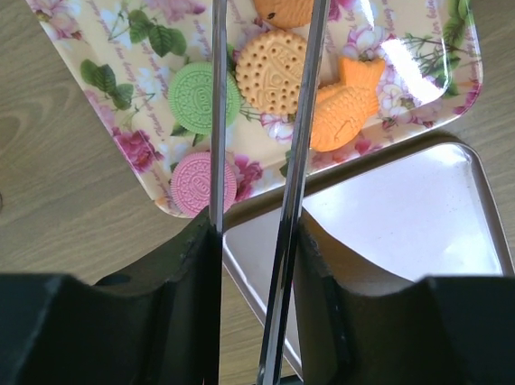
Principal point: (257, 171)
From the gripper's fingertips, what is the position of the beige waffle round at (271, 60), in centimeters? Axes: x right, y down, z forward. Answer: (0.9, -7.9, 4.7)
